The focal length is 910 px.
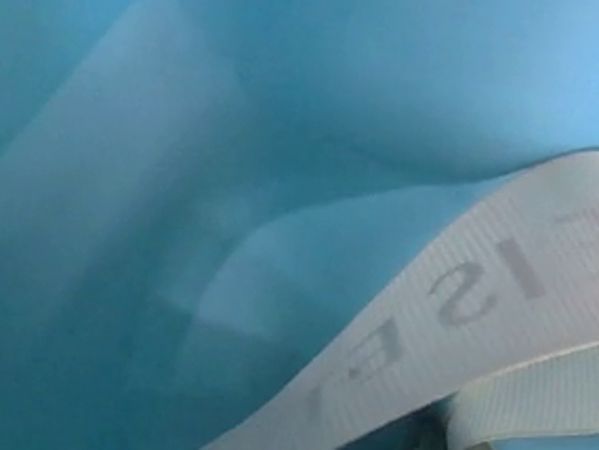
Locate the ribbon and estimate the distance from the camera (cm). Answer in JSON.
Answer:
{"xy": [549, 276], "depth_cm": 12.4}

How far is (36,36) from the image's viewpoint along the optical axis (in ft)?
0.419

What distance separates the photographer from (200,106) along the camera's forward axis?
134 mm

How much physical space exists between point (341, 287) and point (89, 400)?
44 mm

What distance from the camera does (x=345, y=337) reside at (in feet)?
0.465

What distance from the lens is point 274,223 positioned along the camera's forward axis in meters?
0.143

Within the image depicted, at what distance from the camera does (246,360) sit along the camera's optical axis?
148mm

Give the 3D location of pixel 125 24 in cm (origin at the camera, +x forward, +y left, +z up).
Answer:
(12.9, 2.2, 2.6)

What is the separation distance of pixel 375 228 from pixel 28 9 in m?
0.056

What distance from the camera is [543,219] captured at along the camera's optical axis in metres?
0.132

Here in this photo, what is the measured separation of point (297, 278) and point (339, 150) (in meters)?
0.021

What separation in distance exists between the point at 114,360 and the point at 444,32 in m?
0.071

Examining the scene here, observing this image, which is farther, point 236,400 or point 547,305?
point 236,400

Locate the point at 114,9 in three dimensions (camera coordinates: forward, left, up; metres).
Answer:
(0.129, 0.023, 0.028)

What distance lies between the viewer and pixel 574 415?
0.485 feet

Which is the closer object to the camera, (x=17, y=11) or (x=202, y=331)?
(x=17, y=11)

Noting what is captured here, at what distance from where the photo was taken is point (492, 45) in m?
0.134

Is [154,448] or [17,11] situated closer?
[17,11]
